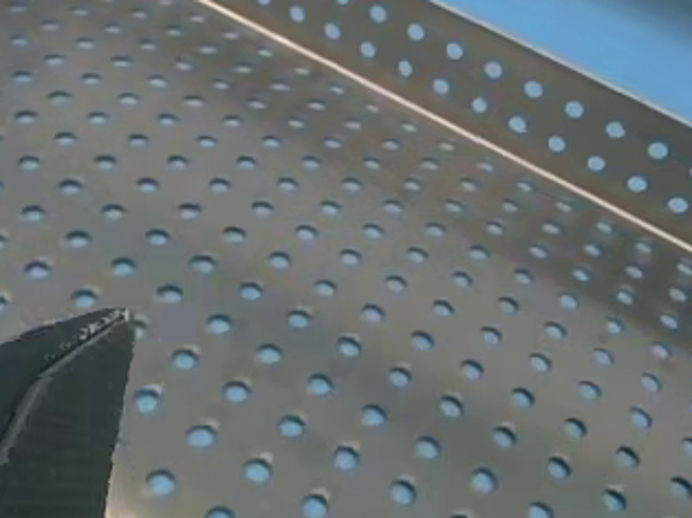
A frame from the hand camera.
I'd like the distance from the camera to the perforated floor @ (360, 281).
The perforated floor @ (360, 281) sits about 25.5 centimetres away.
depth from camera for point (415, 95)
I'd estimate 31.9 centimetres.
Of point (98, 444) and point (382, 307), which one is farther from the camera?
Point (382, 307), it's more distant.
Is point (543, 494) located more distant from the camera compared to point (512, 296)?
no
